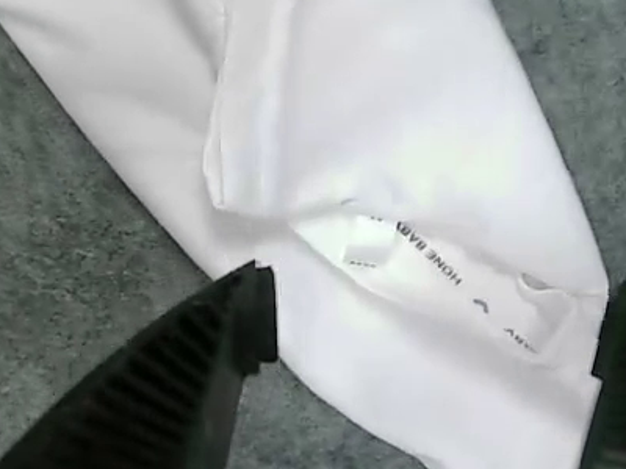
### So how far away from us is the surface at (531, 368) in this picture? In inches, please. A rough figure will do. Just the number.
10

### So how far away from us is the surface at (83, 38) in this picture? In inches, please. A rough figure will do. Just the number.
8

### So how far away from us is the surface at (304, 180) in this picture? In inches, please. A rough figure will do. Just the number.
8

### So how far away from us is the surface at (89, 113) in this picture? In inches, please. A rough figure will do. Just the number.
8

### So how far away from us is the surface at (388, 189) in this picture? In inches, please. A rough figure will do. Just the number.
9

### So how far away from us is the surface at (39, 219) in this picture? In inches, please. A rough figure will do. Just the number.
9

